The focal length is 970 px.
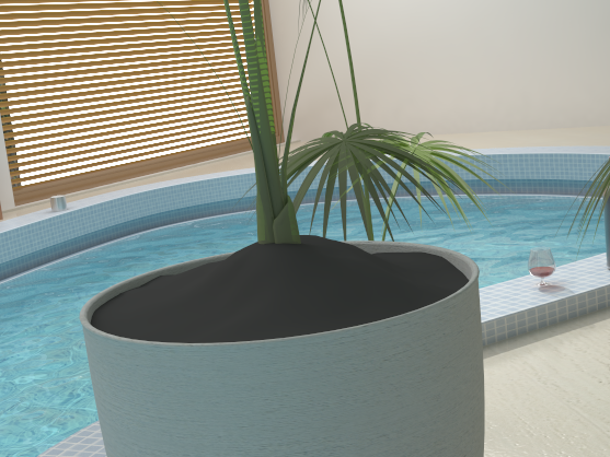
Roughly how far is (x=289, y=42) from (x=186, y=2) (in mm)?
1398

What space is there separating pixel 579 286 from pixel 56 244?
15.0 feet

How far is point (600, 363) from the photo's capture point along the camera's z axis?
2.96m

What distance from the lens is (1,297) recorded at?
19.7ft

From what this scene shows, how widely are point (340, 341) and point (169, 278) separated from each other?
1.89 ft

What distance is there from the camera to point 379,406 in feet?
4.45

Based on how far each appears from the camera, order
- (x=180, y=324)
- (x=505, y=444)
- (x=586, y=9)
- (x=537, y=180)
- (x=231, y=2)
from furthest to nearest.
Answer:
1. (x=231, y=2)
2. (x=586, y=9)
3. (x=537, y=180)
4. (x=505, y=444)
5. (x=180, y=324)

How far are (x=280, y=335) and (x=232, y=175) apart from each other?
6.94 meters

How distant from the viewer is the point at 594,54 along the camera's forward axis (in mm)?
9486

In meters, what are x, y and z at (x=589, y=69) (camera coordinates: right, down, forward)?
(2.78, -1.56, 9.54)

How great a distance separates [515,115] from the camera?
1006 cm

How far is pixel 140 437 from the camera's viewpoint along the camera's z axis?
4.66 feet

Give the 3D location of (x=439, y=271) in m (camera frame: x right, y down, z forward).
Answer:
(0.23, 0.07, 1.69)

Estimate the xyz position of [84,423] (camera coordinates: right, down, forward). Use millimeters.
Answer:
(-831, 738, 3659)

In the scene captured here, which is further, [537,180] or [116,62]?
[116,62]

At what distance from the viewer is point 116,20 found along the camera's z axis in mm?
9788

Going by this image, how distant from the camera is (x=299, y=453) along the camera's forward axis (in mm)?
1339

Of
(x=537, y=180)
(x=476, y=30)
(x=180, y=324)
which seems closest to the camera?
(x=180, y=324)

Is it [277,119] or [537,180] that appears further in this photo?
[277,119]

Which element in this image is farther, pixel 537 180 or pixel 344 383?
pixel 537 180

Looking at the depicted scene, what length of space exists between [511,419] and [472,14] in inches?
317

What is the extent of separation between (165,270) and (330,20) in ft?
31.3

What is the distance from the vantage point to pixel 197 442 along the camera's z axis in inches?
53.6
